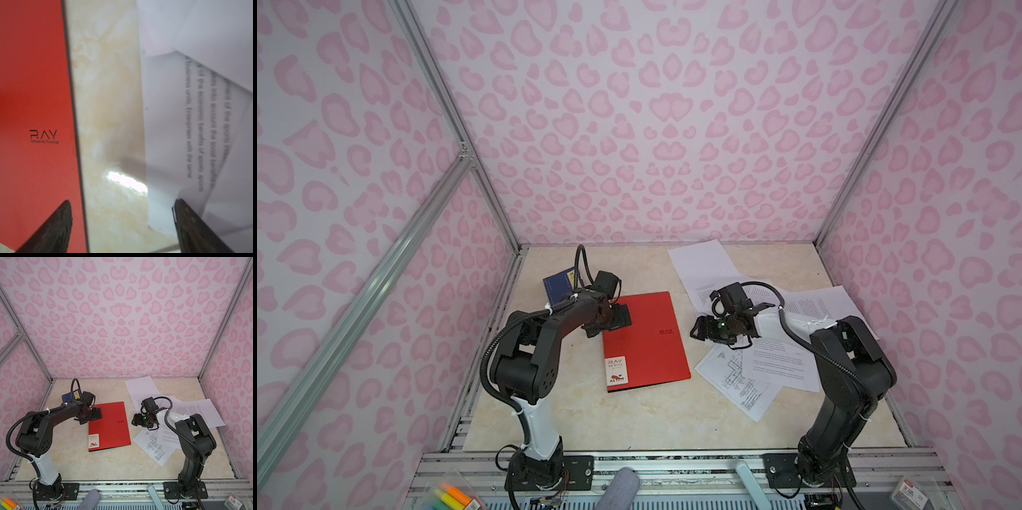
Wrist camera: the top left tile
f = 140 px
the files seen at (249, 131) offset from gripper (L/R): Right 6.9 centimeters.
Cam-frame TCP up/down to face the files seen at (249, 131): Up.
